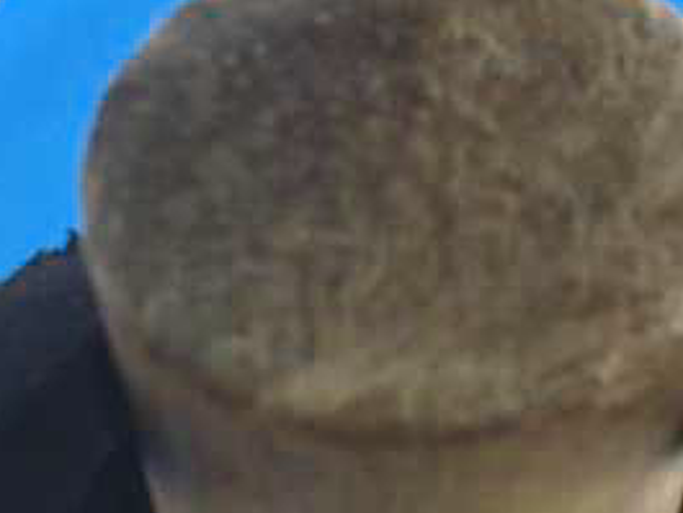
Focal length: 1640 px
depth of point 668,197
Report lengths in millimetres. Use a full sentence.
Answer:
Seen from the camera, point 668,197 lies at a depth of 92mm.
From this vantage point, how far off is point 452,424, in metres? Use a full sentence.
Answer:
In this image, the depth of point 452,424 is roughly 0.09m.
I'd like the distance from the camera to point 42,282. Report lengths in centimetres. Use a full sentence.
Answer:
The z-distance from the camera to point 42,282 is 13cm.
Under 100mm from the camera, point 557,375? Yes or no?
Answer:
yes
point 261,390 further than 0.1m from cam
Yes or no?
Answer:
no
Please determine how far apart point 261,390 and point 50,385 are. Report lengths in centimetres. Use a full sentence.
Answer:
The direct distance between point 261,390 and point 50,385 works out to 3cm.
